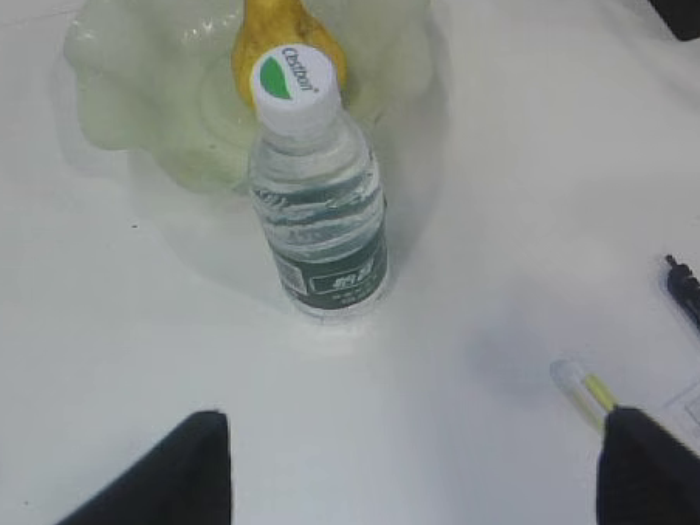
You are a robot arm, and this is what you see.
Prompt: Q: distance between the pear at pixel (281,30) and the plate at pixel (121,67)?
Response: Straight line: 10.8 cm.

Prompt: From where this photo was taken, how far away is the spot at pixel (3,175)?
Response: The spot at pixel (3,175) sits about 49.0 cm away.

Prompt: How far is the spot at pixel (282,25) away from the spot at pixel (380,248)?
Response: Estimated: 15.0 cm.

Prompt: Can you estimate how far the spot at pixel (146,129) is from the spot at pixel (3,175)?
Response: approx 9.9 cm

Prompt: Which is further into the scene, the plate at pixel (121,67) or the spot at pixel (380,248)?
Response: The plate at pixel (121,67), it's more distant.

